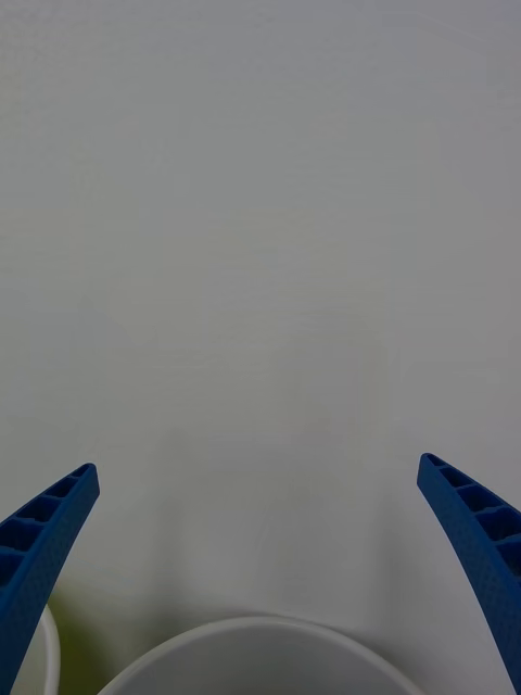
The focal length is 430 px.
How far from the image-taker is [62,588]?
0.903ft

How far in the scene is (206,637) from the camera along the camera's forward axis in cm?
23.7

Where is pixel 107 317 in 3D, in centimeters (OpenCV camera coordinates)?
(-8.5, -1.9, 24.5)

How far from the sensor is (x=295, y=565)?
24.0 centimetres

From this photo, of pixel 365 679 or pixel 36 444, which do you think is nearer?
pixel 365 679

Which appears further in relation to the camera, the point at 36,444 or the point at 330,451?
the point at 36,444

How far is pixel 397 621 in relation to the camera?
23.3cm

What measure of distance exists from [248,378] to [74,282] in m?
0.116

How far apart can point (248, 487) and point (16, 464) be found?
146 mm

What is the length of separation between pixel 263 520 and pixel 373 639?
9.1 cm

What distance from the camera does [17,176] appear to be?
9.85 inches

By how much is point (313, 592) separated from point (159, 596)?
0.095 m

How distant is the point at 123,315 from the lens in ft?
0.798

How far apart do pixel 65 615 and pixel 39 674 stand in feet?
0.135

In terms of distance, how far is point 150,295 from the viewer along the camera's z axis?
9.43 inches

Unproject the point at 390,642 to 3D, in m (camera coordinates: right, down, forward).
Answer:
(0.075, 0.163, 0.236)

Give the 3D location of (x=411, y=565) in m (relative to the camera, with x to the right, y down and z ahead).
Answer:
(0.084, 0.116, 0.229)

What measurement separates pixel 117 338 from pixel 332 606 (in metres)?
0.195

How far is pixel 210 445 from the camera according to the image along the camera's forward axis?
242 mm

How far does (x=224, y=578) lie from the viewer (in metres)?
0.247

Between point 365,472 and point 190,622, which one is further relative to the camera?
point 190,622
